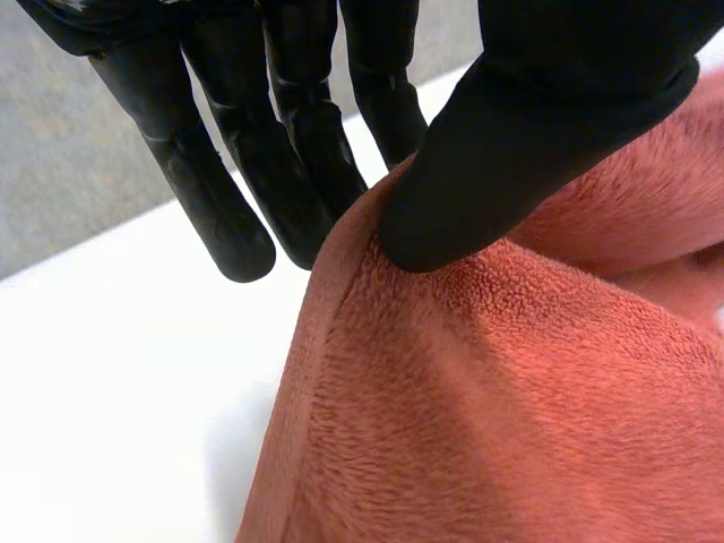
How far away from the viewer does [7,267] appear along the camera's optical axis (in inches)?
23.02

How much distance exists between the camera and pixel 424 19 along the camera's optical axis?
743 millimetres

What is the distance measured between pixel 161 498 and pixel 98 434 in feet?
0.244

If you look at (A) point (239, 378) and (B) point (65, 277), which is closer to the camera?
(A) point (239, 378)

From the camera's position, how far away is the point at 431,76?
79.0 centimetres

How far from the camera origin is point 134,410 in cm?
31.3

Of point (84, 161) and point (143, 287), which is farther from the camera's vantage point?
point (84, 161)

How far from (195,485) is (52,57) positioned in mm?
539

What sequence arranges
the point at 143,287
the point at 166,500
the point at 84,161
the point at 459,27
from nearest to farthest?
the point at 166,500, the point at 143,287, the point at 84,161, the point at 459,27

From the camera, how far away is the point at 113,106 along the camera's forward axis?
575 mm

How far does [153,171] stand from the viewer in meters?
0.627

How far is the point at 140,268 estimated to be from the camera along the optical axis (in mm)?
488

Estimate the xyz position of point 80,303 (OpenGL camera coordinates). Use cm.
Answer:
(-29.1, -2.9, -45.4)

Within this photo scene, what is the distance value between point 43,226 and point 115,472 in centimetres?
44.8

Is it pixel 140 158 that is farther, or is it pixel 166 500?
pixel 140 158

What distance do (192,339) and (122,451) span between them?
0.309ft

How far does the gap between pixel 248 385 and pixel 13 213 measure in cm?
47.0

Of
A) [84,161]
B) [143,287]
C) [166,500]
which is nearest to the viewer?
[166,500]

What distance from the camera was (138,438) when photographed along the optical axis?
29.7cm

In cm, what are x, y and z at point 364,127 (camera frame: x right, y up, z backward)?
(0.3, 23.2, -69.4)

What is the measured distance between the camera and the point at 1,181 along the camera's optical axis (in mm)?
547

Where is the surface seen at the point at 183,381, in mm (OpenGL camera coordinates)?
(-132, -79, -326)

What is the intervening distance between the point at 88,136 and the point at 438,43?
574 millimetres
